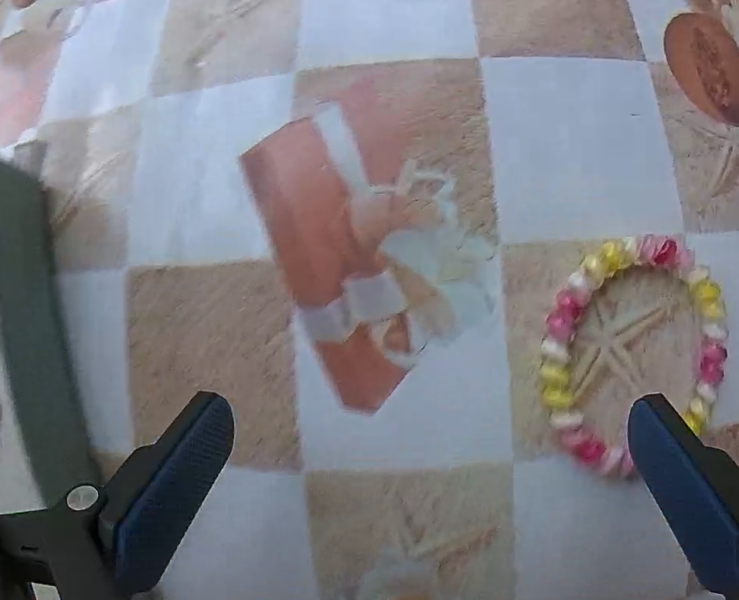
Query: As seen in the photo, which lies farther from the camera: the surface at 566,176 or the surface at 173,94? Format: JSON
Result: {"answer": "surface at 173,94"}
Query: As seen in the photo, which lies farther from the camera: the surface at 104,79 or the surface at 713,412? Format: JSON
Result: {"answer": "surface at 104,79"}
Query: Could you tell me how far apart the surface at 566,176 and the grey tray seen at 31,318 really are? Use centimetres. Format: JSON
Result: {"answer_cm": 19.1}
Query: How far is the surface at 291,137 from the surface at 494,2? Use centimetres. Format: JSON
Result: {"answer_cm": 9.1}
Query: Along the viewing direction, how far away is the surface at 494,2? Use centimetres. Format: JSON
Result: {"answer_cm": 14.8}
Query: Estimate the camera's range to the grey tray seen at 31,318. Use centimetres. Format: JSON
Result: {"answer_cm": 14.0}
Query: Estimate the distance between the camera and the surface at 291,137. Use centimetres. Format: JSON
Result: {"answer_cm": 15.3}
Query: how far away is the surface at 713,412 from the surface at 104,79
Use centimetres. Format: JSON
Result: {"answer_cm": 26.9}
